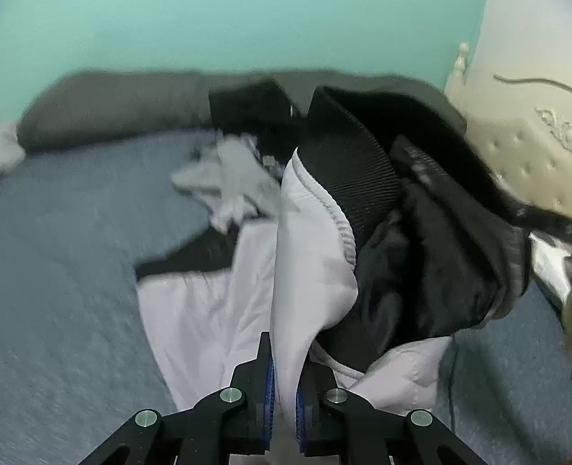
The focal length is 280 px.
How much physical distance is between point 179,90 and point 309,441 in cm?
93.3

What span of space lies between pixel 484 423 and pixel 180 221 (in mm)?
642

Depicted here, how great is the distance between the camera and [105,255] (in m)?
0.395

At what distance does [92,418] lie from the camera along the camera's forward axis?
20.3 centimetres

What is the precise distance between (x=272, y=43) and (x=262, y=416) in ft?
3.763

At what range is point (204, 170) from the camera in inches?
21.99

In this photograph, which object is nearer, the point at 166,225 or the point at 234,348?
the point at 234,348

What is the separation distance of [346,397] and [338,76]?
1.096 m

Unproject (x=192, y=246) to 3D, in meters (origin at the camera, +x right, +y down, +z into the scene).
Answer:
(-0.155, 0.021, 0.439)

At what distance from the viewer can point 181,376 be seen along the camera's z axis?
0.861ft

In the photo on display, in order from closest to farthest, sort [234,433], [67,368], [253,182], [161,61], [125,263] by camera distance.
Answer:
[234,433] < [67,368] < [125,263] < [253,182] < [161,61]

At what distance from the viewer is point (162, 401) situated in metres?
0.250

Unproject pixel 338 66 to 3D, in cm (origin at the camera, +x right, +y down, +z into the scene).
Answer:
(22.5, -72.4, 102.0)

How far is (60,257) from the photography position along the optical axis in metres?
0.367

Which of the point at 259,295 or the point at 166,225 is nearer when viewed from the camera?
the point at 259,295

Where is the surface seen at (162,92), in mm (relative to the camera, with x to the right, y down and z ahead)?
(-380, -453, 725)

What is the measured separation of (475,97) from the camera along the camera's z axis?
888 millimetres

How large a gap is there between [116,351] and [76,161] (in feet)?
2.042

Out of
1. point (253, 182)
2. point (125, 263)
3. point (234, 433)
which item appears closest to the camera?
point (234, 433)

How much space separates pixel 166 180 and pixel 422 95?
37.61 inches

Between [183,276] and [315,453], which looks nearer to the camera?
[315,453]

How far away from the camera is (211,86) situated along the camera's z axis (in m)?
0.808

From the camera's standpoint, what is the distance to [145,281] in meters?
0.349
